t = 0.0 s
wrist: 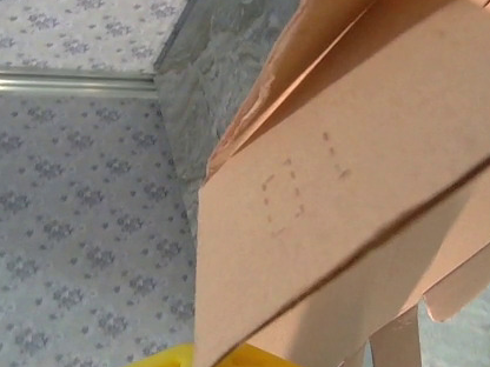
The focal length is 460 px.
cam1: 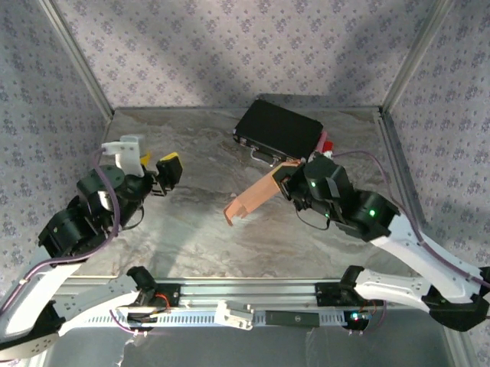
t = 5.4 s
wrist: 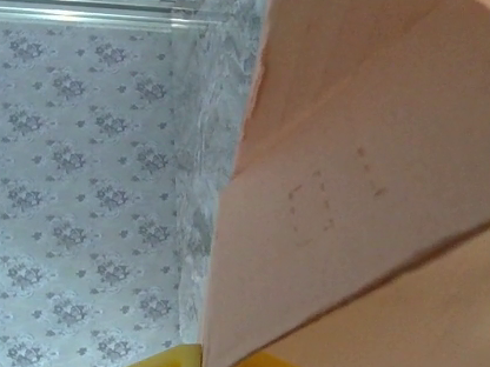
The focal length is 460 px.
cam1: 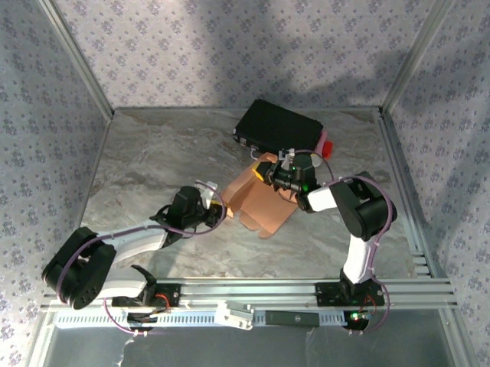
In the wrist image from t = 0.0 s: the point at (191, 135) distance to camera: 31.8 inches.
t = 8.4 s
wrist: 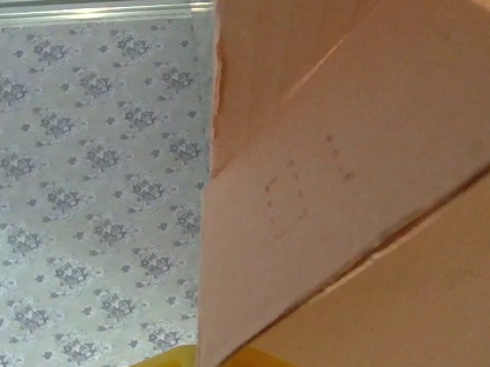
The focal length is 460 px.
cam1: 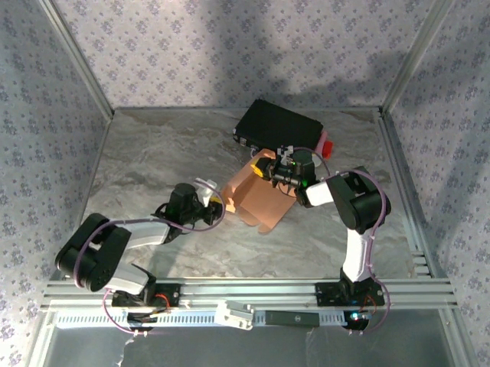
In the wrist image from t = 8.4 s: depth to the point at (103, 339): 26.7 inches.
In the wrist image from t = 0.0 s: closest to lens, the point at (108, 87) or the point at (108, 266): The point at (108, 266).
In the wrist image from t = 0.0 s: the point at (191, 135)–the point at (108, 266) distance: 10.6 inches.
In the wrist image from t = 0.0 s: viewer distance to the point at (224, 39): 27.3 inches.
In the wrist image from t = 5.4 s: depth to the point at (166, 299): 27.9 inches.
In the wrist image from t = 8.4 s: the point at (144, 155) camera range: 28.1 inches.
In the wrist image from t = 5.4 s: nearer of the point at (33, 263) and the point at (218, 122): The point at (218, 122).
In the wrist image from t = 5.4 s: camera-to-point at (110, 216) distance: 27.4 inches.
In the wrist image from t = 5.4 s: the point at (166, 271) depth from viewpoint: 28.1 inches.
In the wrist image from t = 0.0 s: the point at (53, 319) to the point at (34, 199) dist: 8.2 inches.
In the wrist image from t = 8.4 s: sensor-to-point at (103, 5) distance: 27.5 inches.
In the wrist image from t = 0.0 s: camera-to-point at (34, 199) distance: 29.9 inches.
